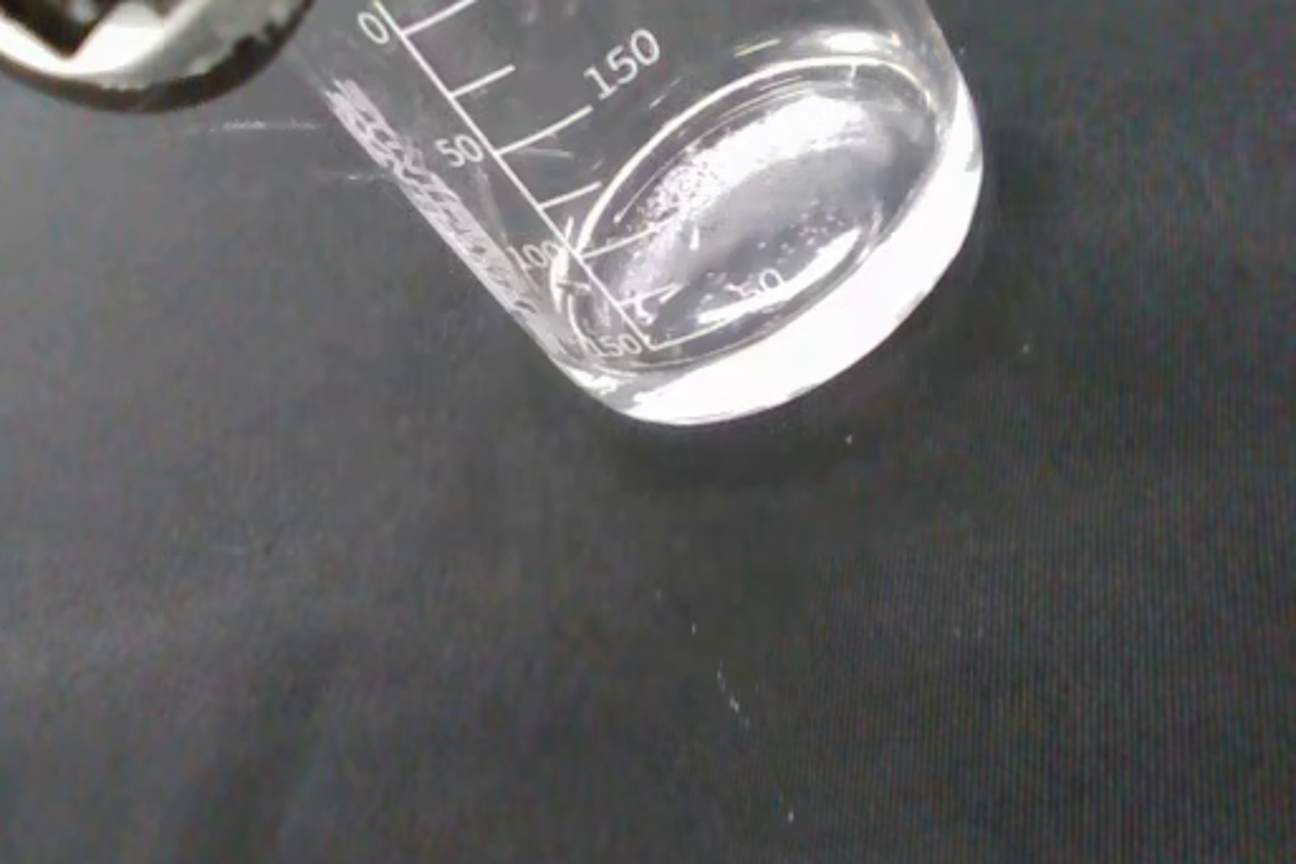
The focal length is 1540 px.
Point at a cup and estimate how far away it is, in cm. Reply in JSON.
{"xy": [690, 188], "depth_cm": 18.1}
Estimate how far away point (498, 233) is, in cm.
19.0
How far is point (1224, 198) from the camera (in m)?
0.179
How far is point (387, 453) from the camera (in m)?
0.245
